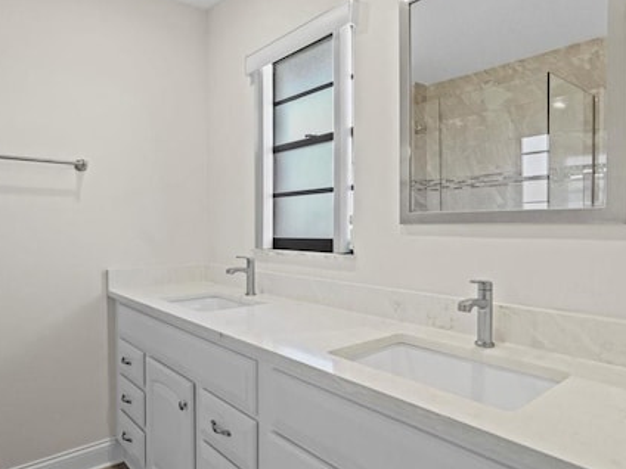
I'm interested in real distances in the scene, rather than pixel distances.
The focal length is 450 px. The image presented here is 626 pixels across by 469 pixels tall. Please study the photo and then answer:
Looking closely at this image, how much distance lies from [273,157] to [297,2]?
0.69 m

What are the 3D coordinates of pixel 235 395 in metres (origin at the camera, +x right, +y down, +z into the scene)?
(-0.23, 0.48, 1.33)

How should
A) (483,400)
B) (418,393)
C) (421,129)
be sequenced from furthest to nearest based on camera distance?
(421,129) → (483,400) → (418,393)

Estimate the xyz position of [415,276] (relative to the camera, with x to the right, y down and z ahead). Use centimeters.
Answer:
(33, 14, 151)

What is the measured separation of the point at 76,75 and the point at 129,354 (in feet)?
4.37

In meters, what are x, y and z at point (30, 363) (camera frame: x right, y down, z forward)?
(-1.27, 0.58, 1.96)

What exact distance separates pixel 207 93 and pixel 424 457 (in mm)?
2240

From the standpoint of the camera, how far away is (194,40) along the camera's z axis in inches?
98.1

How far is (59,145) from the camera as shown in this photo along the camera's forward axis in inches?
79.7

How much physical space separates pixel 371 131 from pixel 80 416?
73.4 inches

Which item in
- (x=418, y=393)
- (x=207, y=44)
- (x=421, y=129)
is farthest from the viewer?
(x=207, y=44)

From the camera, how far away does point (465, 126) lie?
136cm

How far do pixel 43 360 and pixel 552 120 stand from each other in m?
2.18

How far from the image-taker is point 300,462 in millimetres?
1103

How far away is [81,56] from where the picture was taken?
209cm

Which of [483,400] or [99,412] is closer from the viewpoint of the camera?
[483,400]

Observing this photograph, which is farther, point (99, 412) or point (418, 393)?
point (99, 412)

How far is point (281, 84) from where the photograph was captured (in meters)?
2.17

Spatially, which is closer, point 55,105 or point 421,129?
point 421,129

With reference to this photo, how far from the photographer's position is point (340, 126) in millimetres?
1764

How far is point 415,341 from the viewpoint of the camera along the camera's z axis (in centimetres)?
134

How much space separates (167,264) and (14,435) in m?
1.01

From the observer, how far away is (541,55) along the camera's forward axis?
3.96ft
